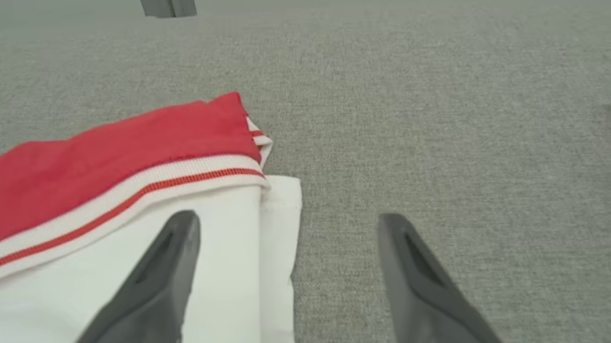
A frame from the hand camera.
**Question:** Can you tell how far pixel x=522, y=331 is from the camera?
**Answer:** 14.6 cm

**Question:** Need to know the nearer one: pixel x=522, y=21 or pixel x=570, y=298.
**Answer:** pixel x=570, y=298

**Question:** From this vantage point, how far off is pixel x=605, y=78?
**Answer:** 24.9 cm

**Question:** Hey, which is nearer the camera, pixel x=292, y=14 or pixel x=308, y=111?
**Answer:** pixel x=308, y=111

